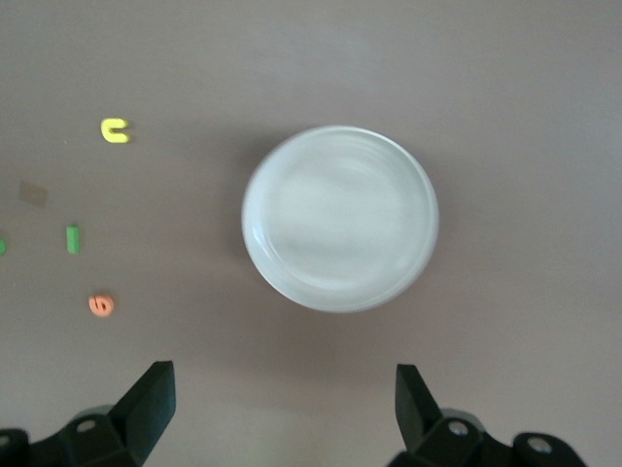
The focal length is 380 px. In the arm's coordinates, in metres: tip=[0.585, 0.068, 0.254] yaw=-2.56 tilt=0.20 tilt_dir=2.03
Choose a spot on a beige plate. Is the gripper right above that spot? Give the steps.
Beige plate: at (339, 219)
Where the gripper would land: (306, 218)
Gap right in the image ≈ 0.036 m
Gap up in the image ≈ -0.002 m
Image right, in the arm's axes = (cos(yaw), sin(yaw)) = (cos(-2.56), sin(-2.56)) = (-0.836, -0.549)
Image up, in the arm's axes = (-sin(yaw), cos(yaw)) = (0.549, -0.836)
Move = gap right · image right + gap up · image up = 0.036 · (-0.836, -0.549) + (-0.002) · (0.549, -0.836) = (-0.031, -0.018) m
Goal = tip + move = (0.585, 0.068) + (-0.031, -0.018) = (0.554, 0.050) m
Distance to move = √((-0.031)² + (-0.018)²) = 0.036 m
Lined up (within 0.02 m)? 0.036 ≥ 0.02, so no
